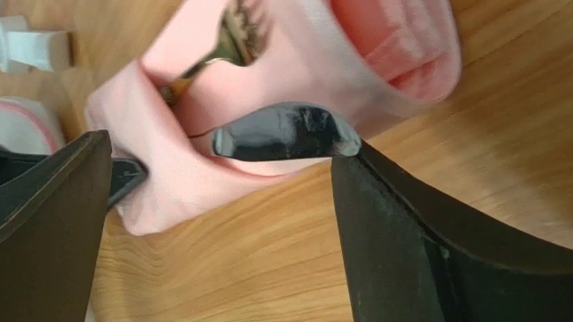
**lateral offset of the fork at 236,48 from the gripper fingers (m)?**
Right: 0.007 m.

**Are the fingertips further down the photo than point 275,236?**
No.

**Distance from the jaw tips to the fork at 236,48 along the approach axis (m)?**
0.055 m.

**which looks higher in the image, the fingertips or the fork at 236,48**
The fork at 236,48.

